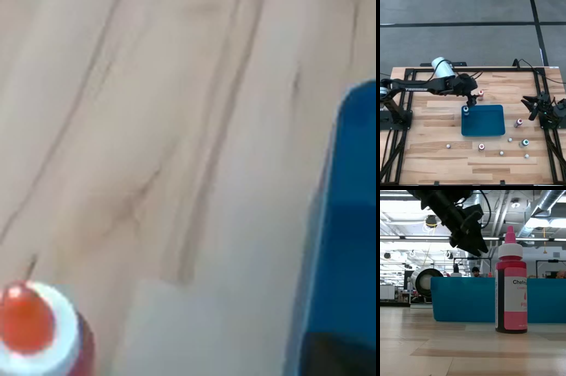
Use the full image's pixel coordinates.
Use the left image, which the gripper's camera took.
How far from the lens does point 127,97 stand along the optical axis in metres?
0.345

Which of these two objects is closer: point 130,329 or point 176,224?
point 130,329

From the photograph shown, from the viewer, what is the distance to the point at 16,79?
0.346m

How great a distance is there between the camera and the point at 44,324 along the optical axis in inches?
6.98

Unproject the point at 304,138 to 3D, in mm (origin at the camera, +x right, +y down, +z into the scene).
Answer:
(51, -22, 340)

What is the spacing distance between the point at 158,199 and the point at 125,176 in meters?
0.019

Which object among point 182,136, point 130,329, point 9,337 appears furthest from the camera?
point 182,136

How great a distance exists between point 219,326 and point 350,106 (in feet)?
0.320

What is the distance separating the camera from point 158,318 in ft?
0.946

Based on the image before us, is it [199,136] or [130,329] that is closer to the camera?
[130,329]

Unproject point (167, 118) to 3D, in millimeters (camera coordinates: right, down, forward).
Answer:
(-11, -32, 340)

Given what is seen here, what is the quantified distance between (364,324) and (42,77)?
186 mm

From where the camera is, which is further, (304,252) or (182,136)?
(182,136)

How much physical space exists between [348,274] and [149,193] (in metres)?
0.090

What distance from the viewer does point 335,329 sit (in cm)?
29.3

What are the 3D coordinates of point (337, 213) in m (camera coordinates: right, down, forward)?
(0.062, 0.011, 0.320)

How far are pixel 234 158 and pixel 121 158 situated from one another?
51mm

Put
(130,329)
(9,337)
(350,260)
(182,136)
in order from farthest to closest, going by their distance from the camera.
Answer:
(182,136), (350,260), (130,329), (9,337)

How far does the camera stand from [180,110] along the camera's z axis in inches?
13.51

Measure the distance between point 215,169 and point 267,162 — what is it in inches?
0.93

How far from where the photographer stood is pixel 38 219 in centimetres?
30.7

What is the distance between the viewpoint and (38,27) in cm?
36.4

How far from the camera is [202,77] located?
1.162ft
